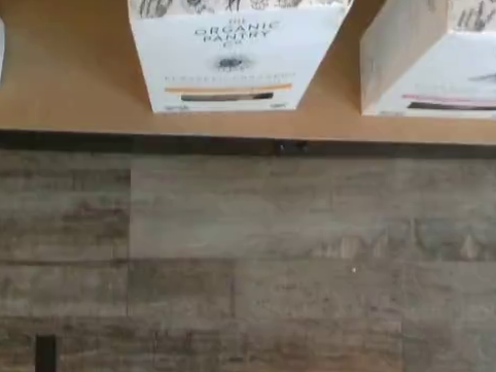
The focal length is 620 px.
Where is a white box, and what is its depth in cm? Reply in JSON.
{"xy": [235, 36], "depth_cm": 36.2}
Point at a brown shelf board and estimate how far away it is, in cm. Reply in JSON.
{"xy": [72, 67], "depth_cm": 51.7}
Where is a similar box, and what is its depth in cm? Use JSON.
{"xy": [443, 43], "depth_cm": 35.2}
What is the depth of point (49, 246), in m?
0.569
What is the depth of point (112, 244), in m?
0.569
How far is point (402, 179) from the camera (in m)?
0.579
